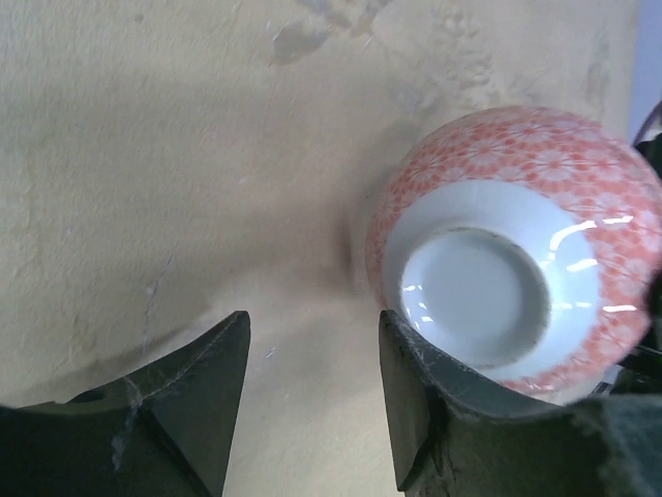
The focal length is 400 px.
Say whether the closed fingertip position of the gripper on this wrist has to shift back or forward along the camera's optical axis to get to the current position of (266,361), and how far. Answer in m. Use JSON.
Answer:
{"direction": "forward", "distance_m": 0.032}

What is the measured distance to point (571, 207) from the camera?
11.8cm

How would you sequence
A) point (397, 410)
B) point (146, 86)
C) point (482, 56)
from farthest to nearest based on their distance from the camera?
1. point (482, 56)
2. point (146, 86)
3. point (397, 410)

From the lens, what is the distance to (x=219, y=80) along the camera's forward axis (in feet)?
0.495

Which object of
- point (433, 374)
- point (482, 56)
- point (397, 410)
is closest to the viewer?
point (433, 374)

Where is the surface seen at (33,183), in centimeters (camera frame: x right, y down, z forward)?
(-8.9, -2.0, 11.7)

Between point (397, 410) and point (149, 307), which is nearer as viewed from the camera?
point (397, 410)

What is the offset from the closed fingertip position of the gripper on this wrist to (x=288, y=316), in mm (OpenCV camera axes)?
(-14, 5, 37)

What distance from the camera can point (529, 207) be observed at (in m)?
0.120

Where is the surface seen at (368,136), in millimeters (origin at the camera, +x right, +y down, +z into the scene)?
(17, -60, 207)

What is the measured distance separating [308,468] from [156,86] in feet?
0.615

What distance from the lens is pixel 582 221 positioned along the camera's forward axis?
0.118m

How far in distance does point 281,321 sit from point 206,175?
7.2cm

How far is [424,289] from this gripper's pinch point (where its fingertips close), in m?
0.042

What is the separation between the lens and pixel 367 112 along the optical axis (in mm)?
205

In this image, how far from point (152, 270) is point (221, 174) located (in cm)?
4.4

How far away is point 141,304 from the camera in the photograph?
0.141 metres

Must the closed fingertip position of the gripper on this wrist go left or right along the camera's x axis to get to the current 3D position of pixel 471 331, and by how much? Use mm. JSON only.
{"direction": "right", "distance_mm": 53}

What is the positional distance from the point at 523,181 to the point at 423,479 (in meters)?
0.088

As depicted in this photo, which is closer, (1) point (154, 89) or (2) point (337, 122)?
(1) point (154, 89)

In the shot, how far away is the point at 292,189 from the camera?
0.179m

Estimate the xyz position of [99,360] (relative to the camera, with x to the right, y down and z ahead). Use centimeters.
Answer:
(-7.9, 3.6, 13.4)

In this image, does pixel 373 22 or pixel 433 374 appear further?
pixel 373 22

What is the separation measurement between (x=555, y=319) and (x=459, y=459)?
7.7cm

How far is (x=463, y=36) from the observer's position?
0.840ft

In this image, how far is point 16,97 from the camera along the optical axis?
11.2 centimetres

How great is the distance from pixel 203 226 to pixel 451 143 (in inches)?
3.76
